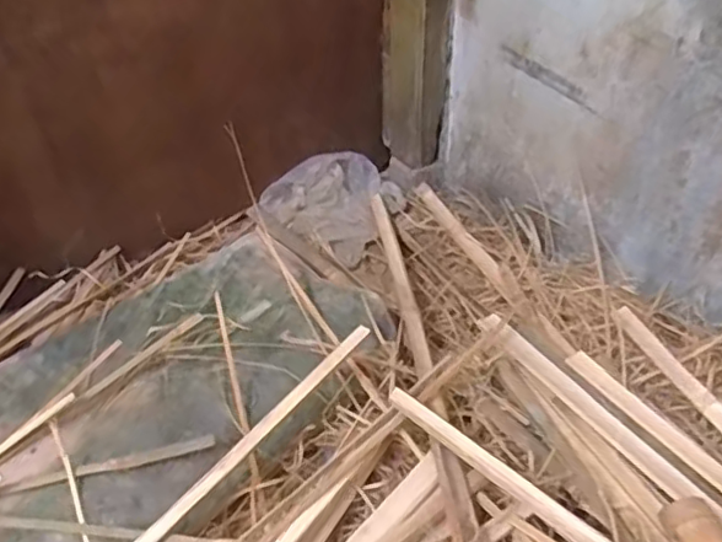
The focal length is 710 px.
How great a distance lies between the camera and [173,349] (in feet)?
2.884

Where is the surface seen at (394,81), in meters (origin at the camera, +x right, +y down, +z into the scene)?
(0.055, -0.309, 1.157)

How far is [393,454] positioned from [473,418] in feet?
0.339

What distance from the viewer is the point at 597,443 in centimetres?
77.9

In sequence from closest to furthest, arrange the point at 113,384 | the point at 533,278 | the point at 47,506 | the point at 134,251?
the point at 47,506 < the point at 113,384 < the point at 533,278 < the point at 134,251

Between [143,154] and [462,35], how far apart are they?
513mm

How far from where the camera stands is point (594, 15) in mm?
842

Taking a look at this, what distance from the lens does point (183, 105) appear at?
40.38 inches

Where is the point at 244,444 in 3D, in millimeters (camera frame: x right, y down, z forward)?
(-122, 182, 739)

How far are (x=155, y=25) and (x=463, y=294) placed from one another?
1.853ft

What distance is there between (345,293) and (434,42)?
0.421 m

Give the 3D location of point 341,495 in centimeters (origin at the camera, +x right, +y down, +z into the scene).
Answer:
(-2.0, 23.7, 74.4)

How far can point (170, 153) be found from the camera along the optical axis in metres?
1.059

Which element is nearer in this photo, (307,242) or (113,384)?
(113,384)

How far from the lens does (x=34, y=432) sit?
2.540 feet

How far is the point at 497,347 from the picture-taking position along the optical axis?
0.850 meters

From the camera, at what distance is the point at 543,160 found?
1033mm

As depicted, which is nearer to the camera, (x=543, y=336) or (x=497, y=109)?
(x=543, y=336)

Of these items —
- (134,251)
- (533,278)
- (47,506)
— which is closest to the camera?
(47,506)

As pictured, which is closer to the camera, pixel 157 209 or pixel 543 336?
pixel 543 336

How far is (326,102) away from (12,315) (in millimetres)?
585

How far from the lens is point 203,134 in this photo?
3.504 ft

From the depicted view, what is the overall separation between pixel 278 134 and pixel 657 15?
0.581 metres
